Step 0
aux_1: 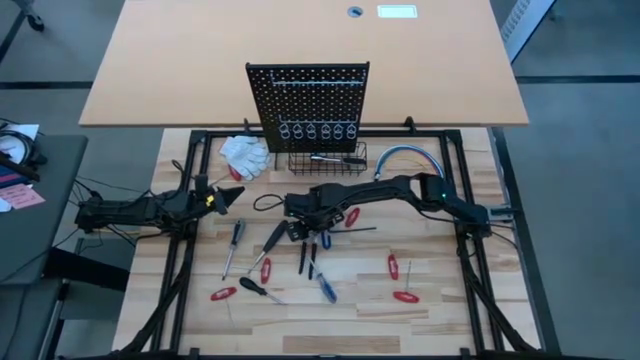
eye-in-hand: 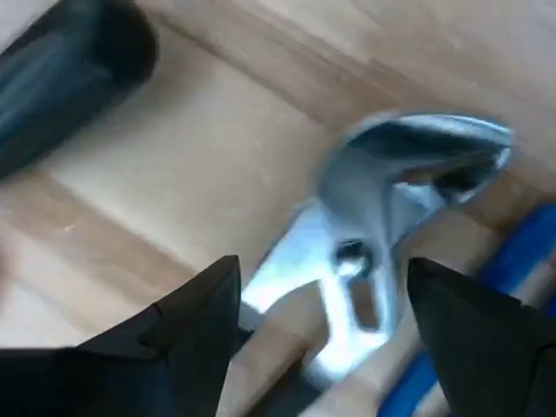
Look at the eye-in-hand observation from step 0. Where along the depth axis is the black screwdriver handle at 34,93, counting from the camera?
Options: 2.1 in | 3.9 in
3.9 in
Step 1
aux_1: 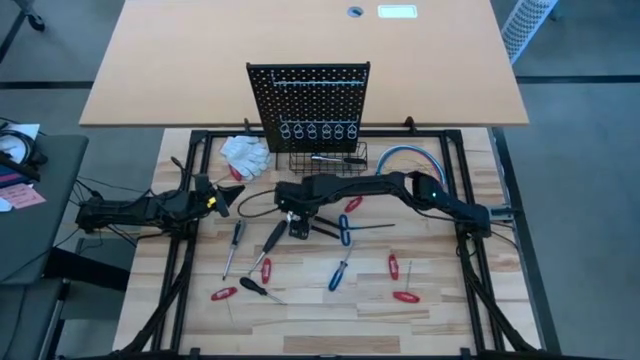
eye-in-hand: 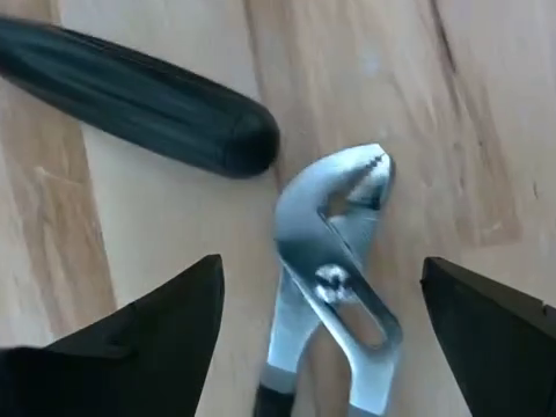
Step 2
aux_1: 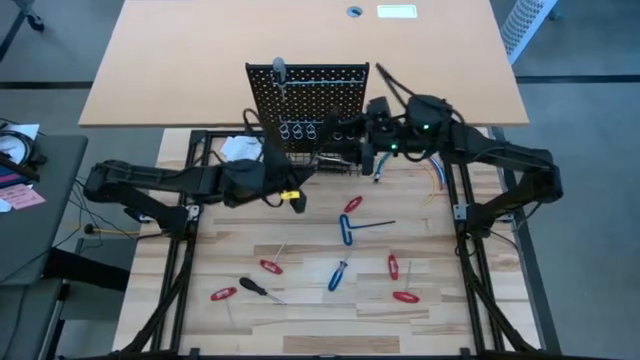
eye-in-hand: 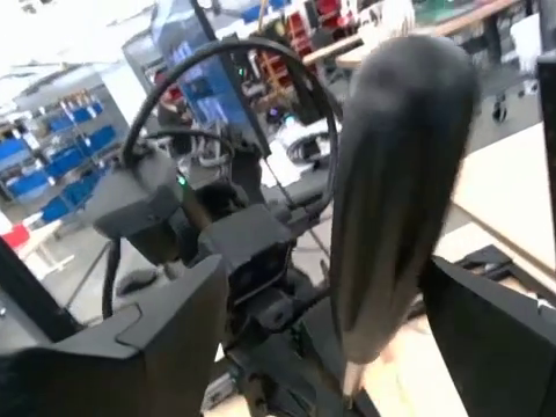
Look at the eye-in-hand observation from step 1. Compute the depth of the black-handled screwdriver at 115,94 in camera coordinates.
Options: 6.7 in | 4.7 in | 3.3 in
4.7 in
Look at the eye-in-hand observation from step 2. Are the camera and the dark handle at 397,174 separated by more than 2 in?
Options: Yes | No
Yes
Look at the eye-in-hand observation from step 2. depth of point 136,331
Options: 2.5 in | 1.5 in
2.5 in
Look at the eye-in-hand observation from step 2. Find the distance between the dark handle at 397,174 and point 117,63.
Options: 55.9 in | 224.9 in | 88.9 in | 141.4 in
224.9 in
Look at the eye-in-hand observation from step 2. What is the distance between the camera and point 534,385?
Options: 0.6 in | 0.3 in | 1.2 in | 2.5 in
2.5 in
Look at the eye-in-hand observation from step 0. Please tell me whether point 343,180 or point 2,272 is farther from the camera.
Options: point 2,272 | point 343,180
point 2,272
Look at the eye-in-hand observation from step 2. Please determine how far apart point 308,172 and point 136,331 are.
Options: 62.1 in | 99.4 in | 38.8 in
38.8 in
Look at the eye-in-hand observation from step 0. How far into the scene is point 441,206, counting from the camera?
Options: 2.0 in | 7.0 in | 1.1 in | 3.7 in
3.7 in
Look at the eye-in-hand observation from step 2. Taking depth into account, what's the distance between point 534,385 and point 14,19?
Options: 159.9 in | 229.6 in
229.6 in
